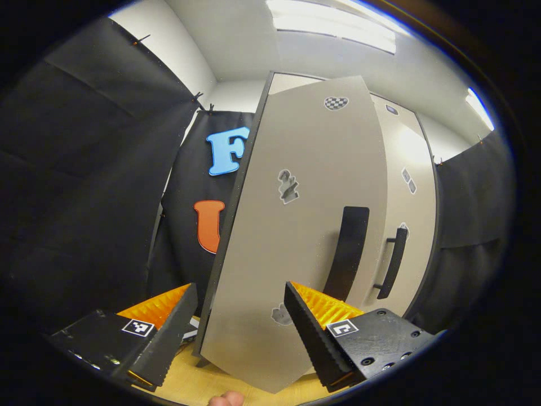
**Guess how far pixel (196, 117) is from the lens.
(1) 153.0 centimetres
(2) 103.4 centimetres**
2

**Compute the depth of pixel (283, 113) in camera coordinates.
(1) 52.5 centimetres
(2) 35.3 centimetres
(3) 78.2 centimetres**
2

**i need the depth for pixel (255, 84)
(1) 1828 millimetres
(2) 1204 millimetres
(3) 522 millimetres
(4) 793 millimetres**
1

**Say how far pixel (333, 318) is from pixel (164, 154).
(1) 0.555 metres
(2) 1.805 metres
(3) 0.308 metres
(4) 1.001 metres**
4

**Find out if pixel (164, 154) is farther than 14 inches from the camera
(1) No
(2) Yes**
2

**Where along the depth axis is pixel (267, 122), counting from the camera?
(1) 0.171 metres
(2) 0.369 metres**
2

